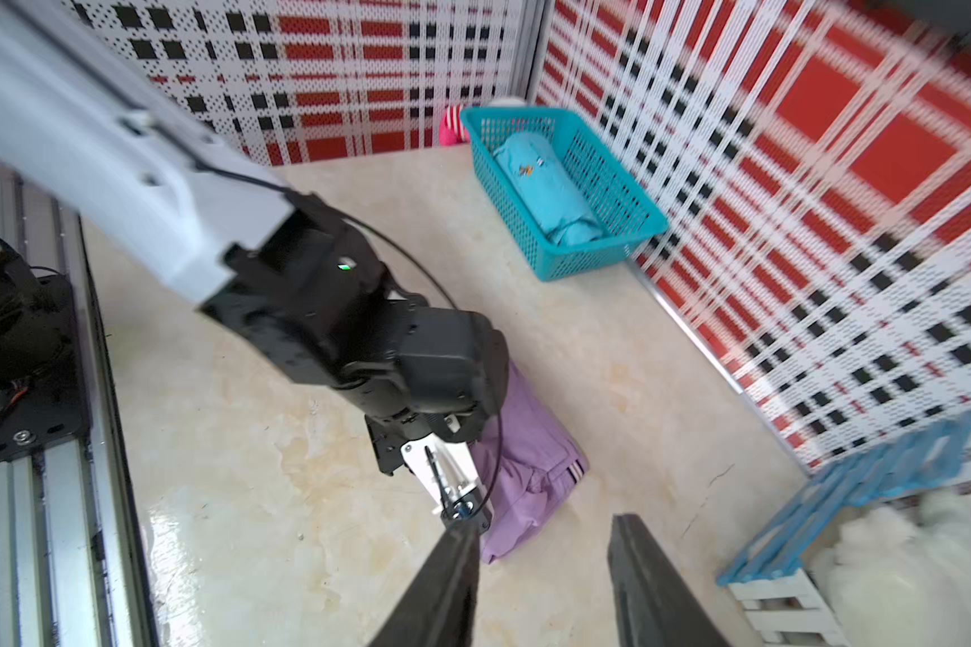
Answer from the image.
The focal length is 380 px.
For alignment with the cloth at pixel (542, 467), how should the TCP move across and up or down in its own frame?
right by 4 mm, then down by 252 mm
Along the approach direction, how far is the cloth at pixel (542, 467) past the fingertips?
approx. 281 mm
